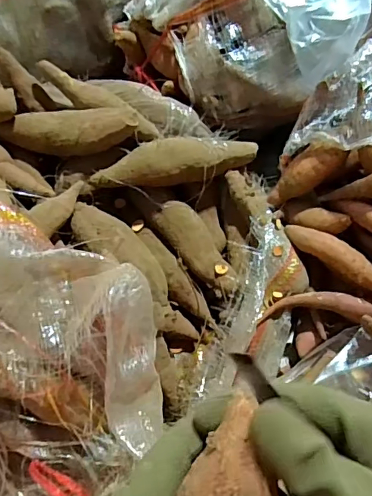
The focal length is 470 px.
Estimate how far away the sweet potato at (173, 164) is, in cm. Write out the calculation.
Edge pixels: (88, 179), (256, 154)
Physical span ~ 20.2 cm
Span in pixels = sqrt((256 - 88)**2 + (179 - 154)**2) = 170 px
Depth = focal length * physical span / span in pixels = 470 * 20.2 / 170 = 55.8 cm
